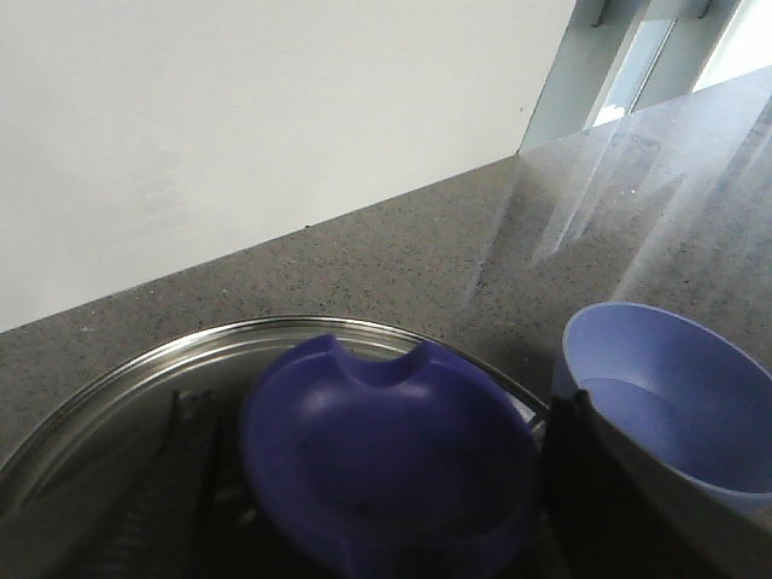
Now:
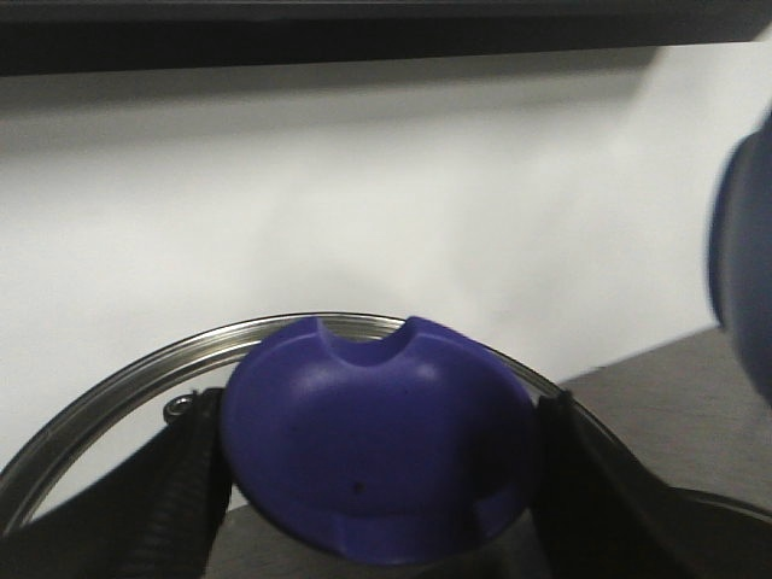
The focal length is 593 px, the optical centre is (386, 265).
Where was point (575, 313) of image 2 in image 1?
[276, 158]
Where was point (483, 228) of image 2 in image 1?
[128, 24]
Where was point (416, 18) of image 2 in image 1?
out of view
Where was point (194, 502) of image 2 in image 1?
on the gripper
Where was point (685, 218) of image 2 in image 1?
[397, 58]
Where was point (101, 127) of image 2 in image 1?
out of view
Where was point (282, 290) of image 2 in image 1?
out of view
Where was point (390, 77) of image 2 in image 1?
out of view
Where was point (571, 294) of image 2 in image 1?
[268, 135]
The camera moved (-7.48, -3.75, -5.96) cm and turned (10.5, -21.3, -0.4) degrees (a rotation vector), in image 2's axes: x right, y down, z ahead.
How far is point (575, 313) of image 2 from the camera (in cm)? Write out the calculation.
Same point in image 1: (276, 158)
Lens distortion: small
Corrected for the turn = (276, 158) rotated by (-10.5, 21.3, 0.4) degrees = (500, 269)
Parallax in x = 500 - 575 = -75 px
Pixels from centre = 500 - 386 = 114 px
Depth = (focal length * move right - pixels from centre * move ahead) / parallax = (593 * (-7.48) - 114 * (-5.96)) / (-75) = (-4435.64 - (-679.44)) / (-75) = -3756.2 / (-75) = 50.1 cm
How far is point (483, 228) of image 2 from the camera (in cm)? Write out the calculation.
Same point in image 1: (128, 24)
Lens distortion: small
Corrected for the turn = (128, 24) rotated by (-10.5, 21.3, 0.4) degrees = (371, 157)
Parallax in x = 371 - 483 = -112 px
Pixels from centre = 371 - 386 = -15 px
Depth = (focal length * move right - pixels from centre * move ahead) / parallax = (593 * (-7.48) - (-15) * (-5.96)) / (-112) = (-4435.64 - 89.4) / (-112) = -4525.04 / (-112) = 40.4 cm
